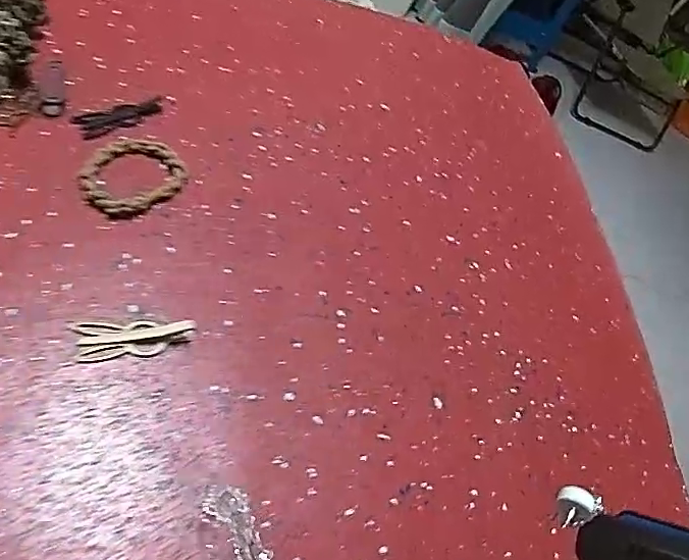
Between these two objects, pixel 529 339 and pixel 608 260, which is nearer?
pixel 529 339

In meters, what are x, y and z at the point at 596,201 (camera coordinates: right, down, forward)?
(0.715, -0.254, 1.693)

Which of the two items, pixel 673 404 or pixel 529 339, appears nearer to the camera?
pixel 529 339

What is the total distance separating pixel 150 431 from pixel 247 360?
6.0cm

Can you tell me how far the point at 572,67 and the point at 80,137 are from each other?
7.420 ft

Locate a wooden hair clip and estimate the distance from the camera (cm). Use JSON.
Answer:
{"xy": [131, 340], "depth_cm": 27.2}

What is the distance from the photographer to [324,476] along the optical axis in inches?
10.93

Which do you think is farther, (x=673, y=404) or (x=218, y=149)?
(x=673, y=404)

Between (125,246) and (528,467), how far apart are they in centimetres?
24.8

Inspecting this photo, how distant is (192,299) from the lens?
30.1cm

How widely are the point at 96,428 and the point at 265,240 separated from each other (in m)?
0.142

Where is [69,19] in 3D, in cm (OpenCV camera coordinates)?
(-18.4, -19.9, 39.6)

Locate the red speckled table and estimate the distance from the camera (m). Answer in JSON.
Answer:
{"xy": [361, 259], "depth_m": 0.364}

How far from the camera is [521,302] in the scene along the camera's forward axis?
408 mm

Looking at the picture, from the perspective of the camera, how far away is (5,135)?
1.030ft

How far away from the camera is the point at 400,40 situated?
21.46 inches

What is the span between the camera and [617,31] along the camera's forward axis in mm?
1956

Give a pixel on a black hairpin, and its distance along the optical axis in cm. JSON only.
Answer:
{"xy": [115, 113], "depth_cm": 35.0}

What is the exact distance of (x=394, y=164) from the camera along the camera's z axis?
1.410ft

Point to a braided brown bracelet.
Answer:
[135,180]

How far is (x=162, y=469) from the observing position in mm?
247
